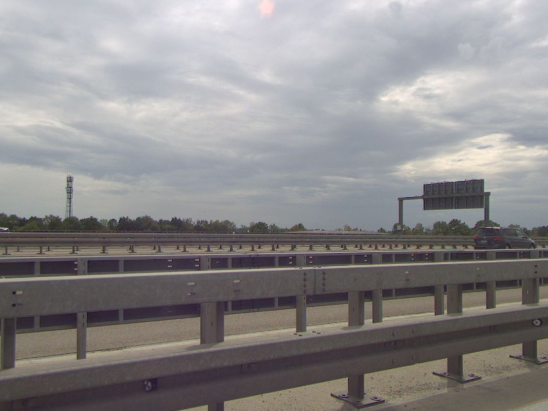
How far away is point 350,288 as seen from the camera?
13.0 feet

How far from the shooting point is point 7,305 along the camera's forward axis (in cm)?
785

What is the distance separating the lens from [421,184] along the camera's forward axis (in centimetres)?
8346

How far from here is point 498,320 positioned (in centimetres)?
477

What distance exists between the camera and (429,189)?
3215 inches

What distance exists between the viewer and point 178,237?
73.7 ft

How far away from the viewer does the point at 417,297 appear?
34.2 ft

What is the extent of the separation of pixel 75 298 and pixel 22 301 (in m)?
0.96

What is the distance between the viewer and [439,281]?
15.6ft

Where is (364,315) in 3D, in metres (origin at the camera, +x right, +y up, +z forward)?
(1.38, -1.66, 7.83)

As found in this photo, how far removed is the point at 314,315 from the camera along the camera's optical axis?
820cm

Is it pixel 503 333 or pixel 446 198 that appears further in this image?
pixel 446 198

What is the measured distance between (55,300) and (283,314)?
410 centimetres

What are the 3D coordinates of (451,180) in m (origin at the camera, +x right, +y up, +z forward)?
(26.95, 3.54, 79.66)

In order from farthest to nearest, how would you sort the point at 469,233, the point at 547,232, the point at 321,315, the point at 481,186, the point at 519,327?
the point at 481,186 > the point at 547,232 > the point at 469,233 > the point at 321,315 > the point at 519,327

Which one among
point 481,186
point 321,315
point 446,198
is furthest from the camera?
point 446,198

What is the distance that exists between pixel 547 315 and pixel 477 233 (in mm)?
25849

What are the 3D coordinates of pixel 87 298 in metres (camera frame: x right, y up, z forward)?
(-3.44, -1.65, 8.56)

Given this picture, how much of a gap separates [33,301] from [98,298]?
1.14 metres

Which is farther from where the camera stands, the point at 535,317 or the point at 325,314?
the point at 325,314

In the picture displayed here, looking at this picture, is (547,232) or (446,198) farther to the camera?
(446,198)

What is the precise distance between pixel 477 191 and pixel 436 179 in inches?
279

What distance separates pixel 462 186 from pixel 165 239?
65090 mm
